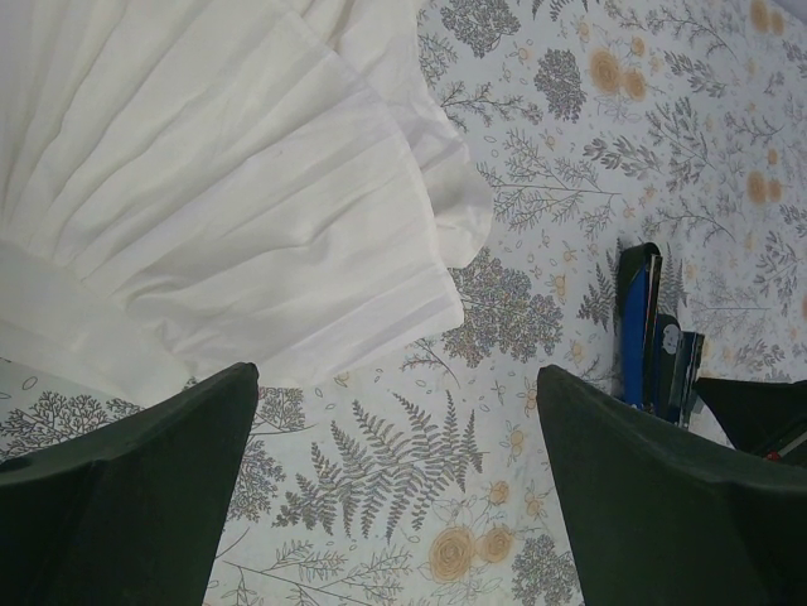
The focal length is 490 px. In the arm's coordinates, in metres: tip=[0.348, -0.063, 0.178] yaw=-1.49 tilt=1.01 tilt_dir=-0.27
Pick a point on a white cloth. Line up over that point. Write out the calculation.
White cloth: at (217, 205)
Spot straight below the gripper: (280, 353)
Gap right in the image ≈ -0.033 m
Gap up in the image ≈ 0.078 m
Image right, in the arm's axes = (cos(yaw), sin(yaw)) = (cos(-1.49), sin(-1.49)) = (0.081, -0.997)
Image up, in the arm's axes = (-sin(yaw), cos(yaw)) = (0.997, 0.081)
Move = gap right × image right + gap up × image up = -0.033 × (0.081, -0.997) + 0.078 × (0.997, 0.081) = (0.075, 0.039) m
Target = tip + move = (0.348, -0.063) + (0.075, 0.039) = (0.423, -0.024) m
Length of the move = √(0.075² + 0.039²) = 0.085 m
Lined up to begin with (within 0.02 m)? 0.085 ≥ 0.02, so no
